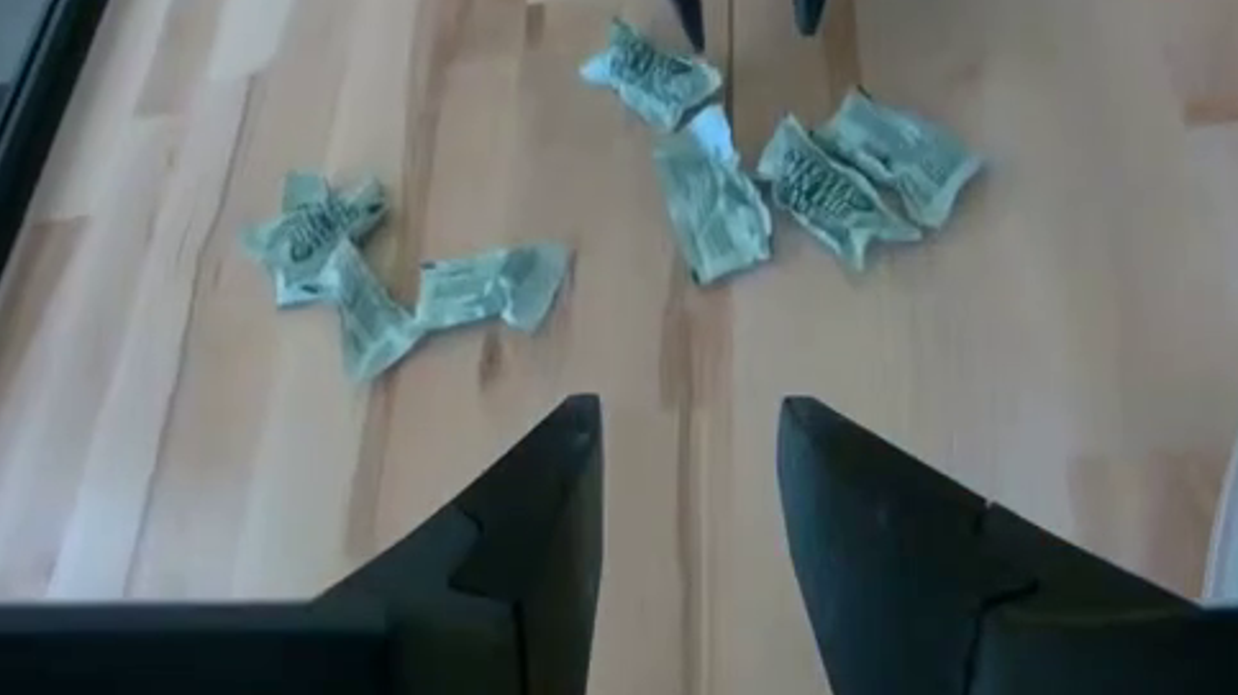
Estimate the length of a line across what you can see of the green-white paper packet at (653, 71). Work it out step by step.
Physical size ≈ 2.4 cm
Edge pixels: (630, 108), (667, 52)
Size in the image = sqrt((667 - 630)^2 + (108 - 52)^2) = 67 px
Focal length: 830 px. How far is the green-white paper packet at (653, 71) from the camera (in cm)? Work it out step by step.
Depth = focal length * physical size / size in the image = 830 * 2.4 / 67 = 29.7 cm
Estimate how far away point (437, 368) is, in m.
0.288
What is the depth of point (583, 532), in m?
0.084
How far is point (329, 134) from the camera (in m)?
0.354
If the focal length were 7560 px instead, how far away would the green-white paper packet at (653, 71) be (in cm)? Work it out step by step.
Depth = focal length * physical size / size in the image = 7560 * 2.4 / 67 = 270.8 cm
